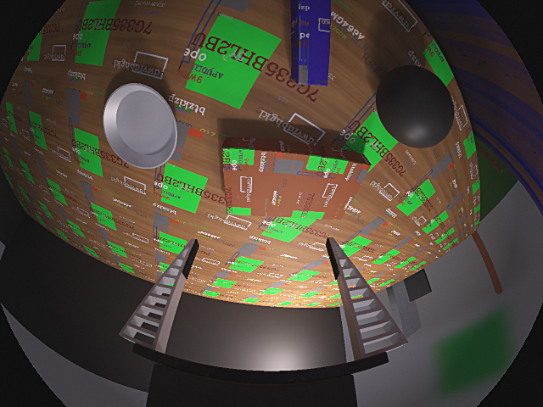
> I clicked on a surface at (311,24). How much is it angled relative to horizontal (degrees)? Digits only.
0
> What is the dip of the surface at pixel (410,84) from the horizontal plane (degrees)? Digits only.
63
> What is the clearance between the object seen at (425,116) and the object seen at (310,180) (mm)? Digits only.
38
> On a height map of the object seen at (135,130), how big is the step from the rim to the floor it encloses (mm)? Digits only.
12
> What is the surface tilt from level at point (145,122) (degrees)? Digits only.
0
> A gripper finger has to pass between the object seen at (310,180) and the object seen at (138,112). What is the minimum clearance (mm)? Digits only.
42
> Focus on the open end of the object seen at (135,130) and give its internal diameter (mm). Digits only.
87
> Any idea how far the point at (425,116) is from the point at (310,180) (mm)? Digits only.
115
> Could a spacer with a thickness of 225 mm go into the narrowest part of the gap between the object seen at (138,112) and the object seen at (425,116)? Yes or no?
No.
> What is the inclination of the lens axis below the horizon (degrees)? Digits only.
43
